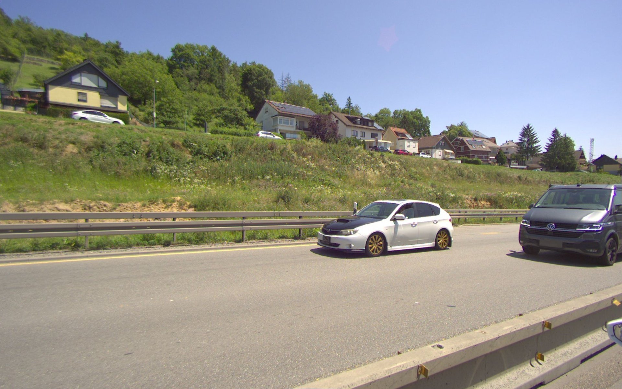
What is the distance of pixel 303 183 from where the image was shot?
2951 cm

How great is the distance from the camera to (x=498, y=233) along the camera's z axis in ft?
44.4

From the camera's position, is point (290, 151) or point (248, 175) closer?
point (248, 175)

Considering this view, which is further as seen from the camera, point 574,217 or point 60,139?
point 60,139

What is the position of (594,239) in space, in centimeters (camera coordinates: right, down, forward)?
(698, 102, 791)

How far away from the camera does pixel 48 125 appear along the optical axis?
26.4 metres

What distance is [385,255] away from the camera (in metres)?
8.00

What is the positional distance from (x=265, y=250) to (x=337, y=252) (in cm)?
190

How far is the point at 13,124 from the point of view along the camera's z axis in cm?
2469

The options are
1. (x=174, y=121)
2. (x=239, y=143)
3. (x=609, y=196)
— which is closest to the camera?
(x=609, y=196)

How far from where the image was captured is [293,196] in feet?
56.0

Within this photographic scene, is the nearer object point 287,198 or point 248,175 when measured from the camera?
point 287,198

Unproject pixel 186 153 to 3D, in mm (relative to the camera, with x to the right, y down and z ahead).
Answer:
(-11219, -3675, 28281)

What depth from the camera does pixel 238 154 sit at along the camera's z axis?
3016cm

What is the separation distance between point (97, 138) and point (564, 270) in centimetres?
3028

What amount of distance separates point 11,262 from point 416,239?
9.19 meters

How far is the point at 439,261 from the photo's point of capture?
289 inches

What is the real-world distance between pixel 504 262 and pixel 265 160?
954 inches

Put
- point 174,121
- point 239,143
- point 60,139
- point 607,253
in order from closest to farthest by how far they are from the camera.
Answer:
point 607,253 < point 60,139 < point 239,143 < point 174,121

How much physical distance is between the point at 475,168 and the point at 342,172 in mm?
42518

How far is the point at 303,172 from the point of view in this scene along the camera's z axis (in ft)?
101

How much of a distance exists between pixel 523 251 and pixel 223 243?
845 centimetres

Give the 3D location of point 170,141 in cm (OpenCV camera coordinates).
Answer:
(-1286, -479, 2871)
